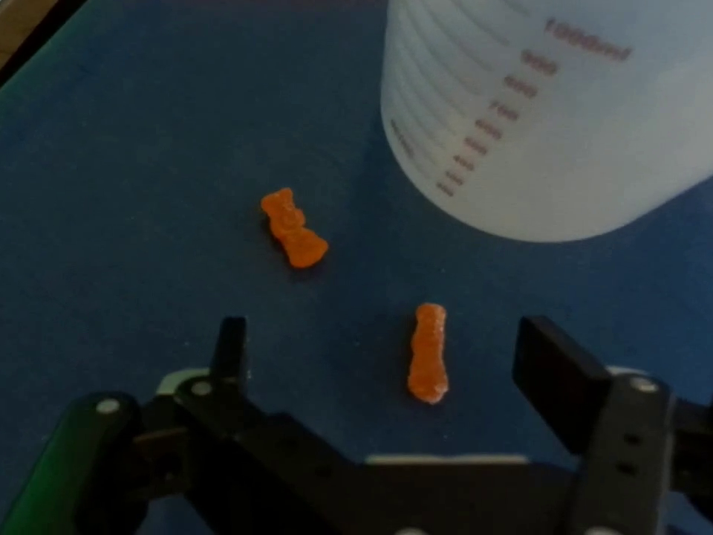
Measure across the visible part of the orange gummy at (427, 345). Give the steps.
True size: about 3.2 cm
Edges: (427, 303), (427, 403)
Size in the image = 403 - 303 = 100 px
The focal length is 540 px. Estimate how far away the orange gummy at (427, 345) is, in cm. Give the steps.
Distance from the camera = focal length * true size / size in the image = 540 * 3.2 / 100 = 17.3 cm
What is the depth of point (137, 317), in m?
0.179
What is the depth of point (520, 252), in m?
0.187
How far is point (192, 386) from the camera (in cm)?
11.7
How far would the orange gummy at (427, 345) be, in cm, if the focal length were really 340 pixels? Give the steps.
Distance from the camera = focal length * true size / size in the image = 340 * 3.2 / 100 = 10.9 cm
